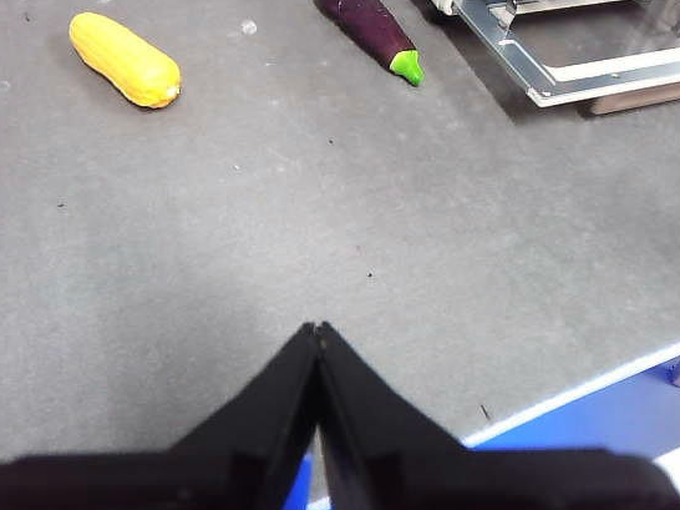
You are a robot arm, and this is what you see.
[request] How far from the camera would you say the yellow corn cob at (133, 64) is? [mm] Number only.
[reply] 466
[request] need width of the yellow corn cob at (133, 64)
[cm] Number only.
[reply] 4.3
